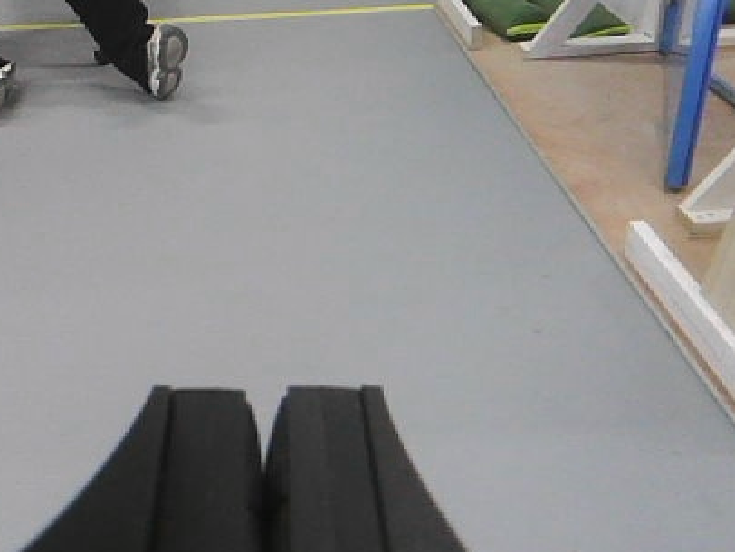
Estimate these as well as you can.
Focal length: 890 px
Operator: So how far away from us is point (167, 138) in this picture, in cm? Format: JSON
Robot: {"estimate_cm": 236.5}
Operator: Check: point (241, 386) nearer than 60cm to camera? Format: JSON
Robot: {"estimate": false}
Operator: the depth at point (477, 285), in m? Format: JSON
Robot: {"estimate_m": 1.780}
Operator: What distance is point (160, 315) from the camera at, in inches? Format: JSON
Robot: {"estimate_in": 65.8}
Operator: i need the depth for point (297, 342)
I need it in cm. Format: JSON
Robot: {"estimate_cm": 161.2}
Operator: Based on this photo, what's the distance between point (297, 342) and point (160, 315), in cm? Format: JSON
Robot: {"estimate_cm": 27.4}
